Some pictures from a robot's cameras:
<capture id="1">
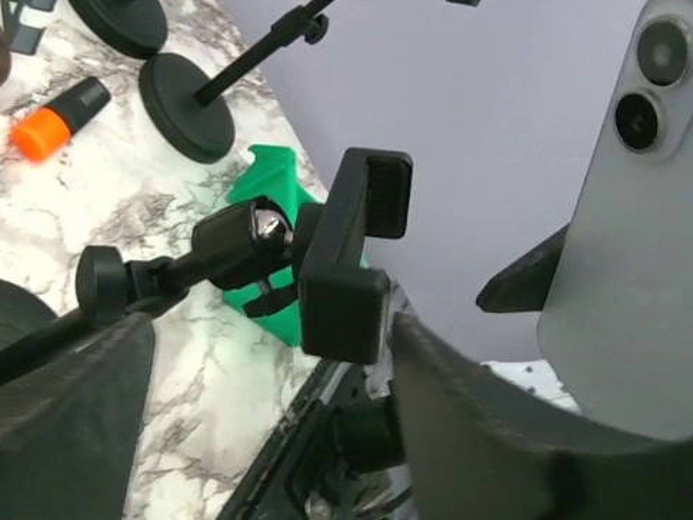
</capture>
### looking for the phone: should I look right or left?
Right

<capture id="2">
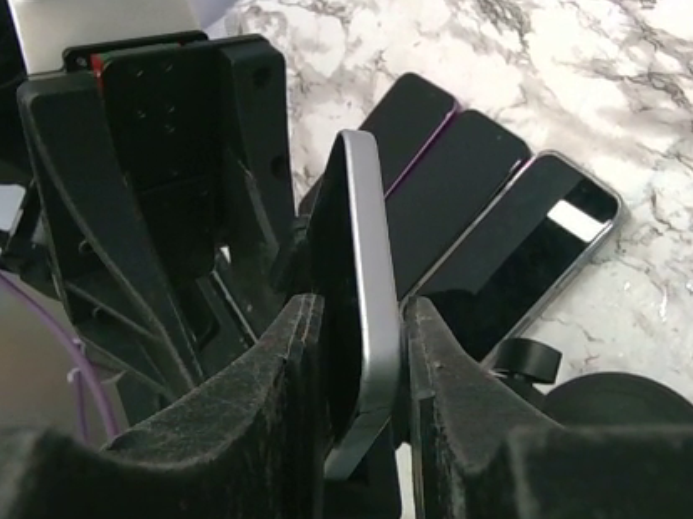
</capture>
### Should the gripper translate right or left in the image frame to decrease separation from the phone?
Right

